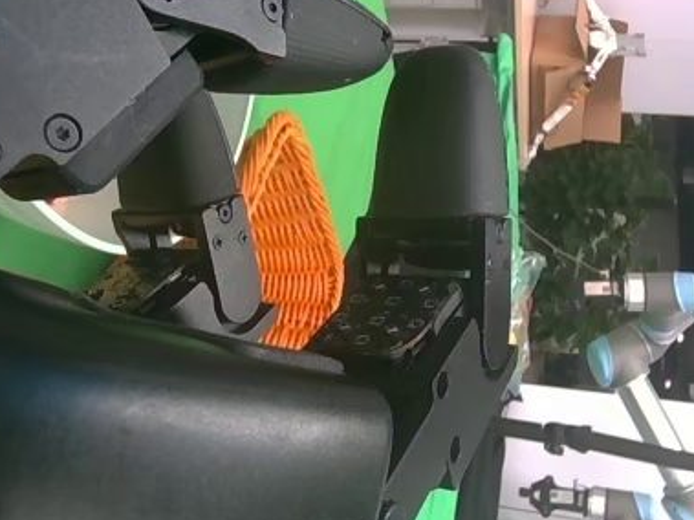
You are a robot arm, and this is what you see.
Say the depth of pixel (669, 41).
About 2.200 m.
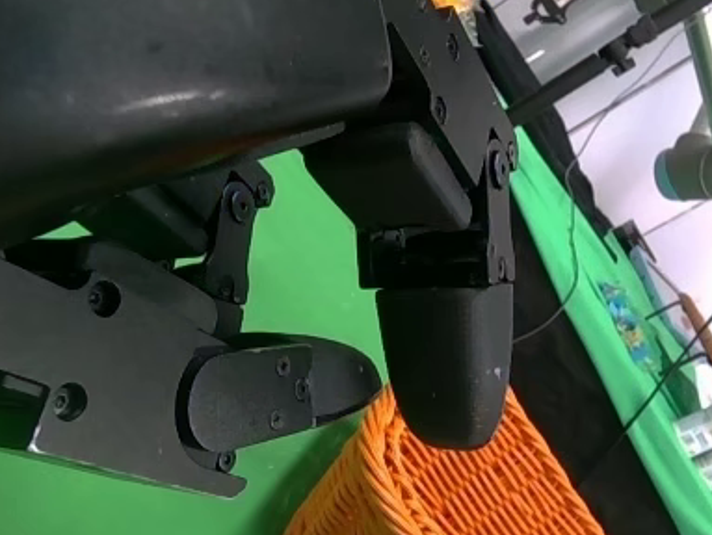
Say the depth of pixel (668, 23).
About 0.764 m.
